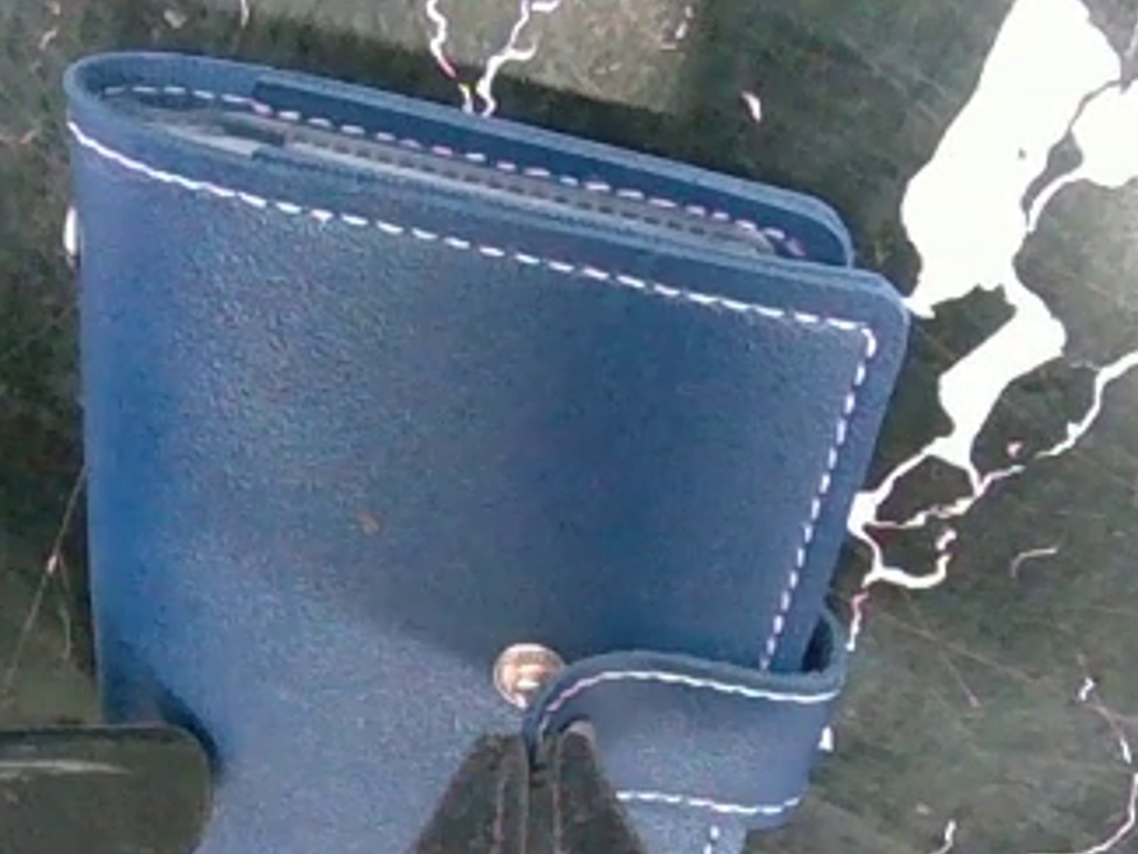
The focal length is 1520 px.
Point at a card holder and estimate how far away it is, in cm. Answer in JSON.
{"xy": [488, 355], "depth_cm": 13.5}
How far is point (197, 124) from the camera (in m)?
0.136
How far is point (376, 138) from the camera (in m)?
0.140
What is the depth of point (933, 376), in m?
0.145
